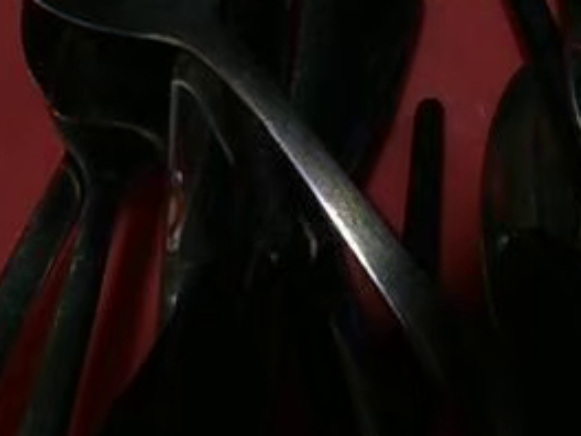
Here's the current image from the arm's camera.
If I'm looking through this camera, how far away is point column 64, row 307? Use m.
From where the picture was taken, point column 64, row 307 is about 0.116 meters away.
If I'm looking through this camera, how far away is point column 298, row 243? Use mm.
From the lens, point column 298, row 243 is about 117 millimeters away.
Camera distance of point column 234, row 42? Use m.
The z-distance from the camera to point column 234, row 42 is 0.126 meters.
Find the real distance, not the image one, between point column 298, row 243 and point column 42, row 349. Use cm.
The actual distance between point column 298, row 243 and point column 42, row 349 is close to 3.4 centimeters.
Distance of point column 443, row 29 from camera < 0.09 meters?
no
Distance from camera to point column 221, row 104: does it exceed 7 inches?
no
